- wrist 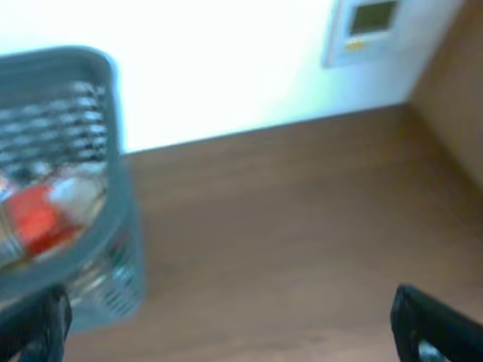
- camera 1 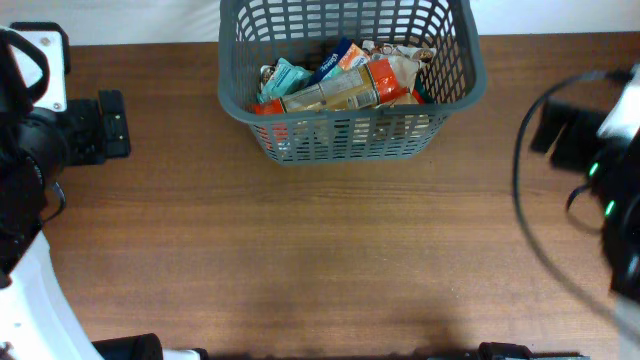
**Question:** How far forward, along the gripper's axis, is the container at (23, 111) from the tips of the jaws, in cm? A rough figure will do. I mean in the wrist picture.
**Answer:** 35 cm

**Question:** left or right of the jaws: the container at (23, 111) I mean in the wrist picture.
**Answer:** left

